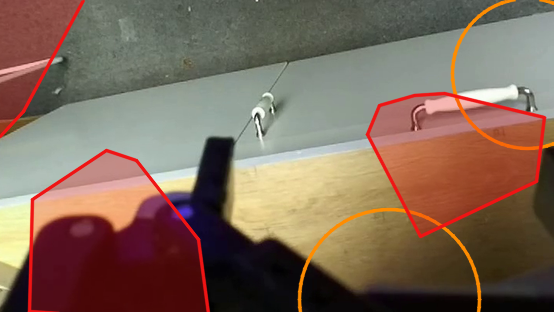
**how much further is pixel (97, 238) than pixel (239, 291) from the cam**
0.020 meters

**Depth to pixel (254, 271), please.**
0.095 meters

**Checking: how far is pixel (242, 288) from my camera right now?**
0.092 meters

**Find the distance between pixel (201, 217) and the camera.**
0.123 meters

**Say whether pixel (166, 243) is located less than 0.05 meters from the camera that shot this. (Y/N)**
N

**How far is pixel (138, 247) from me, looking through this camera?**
0.117 meters

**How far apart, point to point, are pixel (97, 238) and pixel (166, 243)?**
0.013 meters

